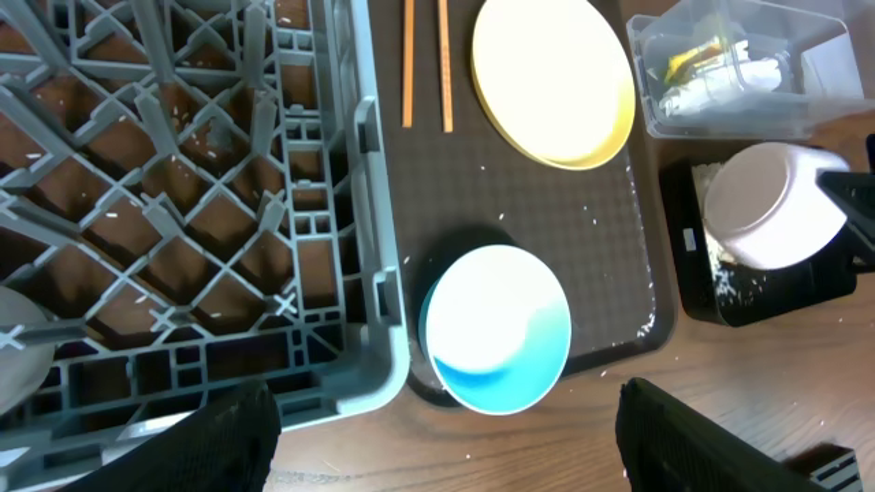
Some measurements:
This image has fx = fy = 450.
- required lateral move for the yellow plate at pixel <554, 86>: right
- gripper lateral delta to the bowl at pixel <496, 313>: right by 1.8 inches
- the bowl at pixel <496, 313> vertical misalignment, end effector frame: down by 5.4 inches
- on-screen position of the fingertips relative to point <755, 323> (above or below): below
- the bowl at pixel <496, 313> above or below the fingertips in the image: above
